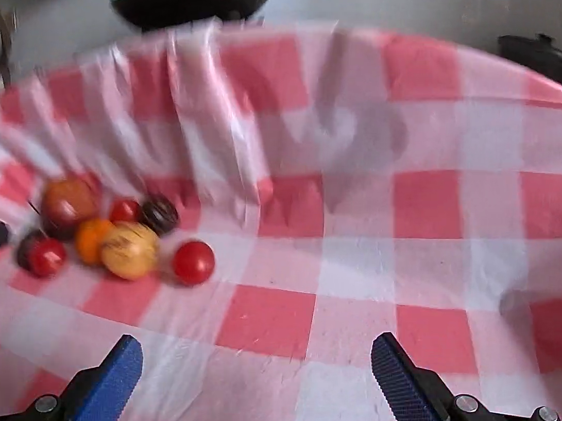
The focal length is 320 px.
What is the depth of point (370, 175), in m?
0.224
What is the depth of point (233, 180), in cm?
26.0
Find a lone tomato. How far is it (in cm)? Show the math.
Location: (193, 263)
Endpoints: (171, 270), (215, 255)
Size in pixels = sqrt((215 - 171)^2 + (270 - 255)^2) = 46 px
True size: about 3.3 cm
Distance = focal length * true size / size in pixels = 320 * 3.3 / 46 = 23.0 cm
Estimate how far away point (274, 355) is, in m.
0.179
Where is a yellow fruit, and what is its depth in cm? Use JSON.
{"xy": [129, 250], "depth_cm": 21.2}
